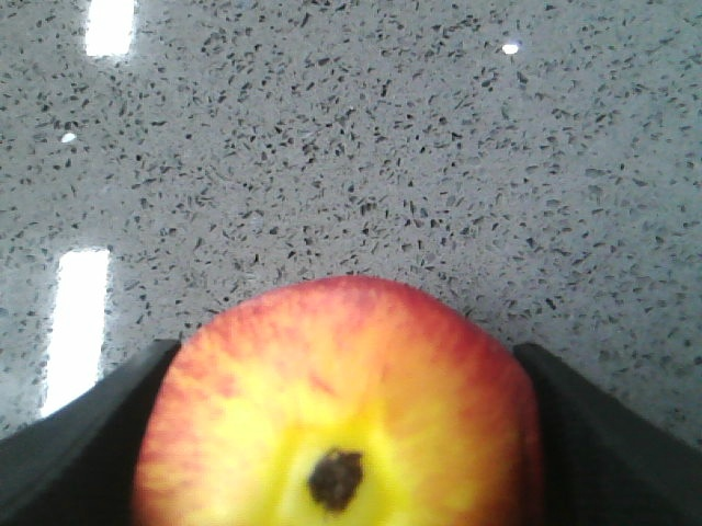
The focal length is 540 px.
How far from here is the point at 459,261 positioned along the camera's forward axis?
0.143m

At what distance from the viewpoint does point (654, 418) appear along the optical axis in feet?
0.428

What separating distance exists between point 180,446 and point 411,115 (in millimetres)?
109

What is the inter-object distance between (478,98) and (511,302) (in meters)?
0.060

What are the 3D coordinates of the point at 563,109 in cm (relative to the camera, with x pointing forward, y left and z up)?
(15.4, -6.1, 3.9)

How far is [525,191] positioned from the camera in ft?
0.485

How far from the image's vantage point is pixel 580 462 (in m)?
0.084

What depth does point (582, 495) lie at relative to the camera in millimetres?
83

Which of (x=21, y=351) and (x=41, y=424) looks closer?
(x=41, y=424)

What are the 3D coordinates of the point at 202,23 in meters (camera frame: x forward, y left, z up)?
(0.168, 0.045, 0.069)

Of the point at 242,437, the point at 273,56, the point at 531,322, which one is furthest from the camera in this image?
the point at 273,56

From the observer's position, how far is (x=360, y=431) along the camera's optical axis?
77 millimetres

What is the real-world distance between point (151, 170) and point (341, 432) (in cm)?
10.6

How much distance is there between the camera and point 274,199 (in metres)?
0.150

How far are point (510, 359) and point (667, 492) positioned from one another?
1.36 inches

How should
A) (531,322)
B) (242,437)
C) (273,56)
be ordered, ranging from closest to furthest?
(242,437)
(531,322)
(273,56)

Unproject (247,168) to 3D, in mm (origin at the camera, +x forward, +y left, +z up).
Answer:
(153, 29, 22)

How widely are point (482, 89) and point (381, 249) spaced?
5.7 cm

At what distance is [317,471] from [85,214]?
11.1cm

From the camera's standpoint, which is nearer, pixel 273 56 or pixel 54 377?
pixel 54 377

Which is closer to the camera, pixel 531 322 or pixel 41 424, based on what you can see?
pixel 41 424

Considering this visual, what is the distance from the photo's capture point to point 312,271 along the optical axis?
0.144 m

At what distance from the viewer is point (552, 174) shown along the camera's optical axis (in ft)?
0.488
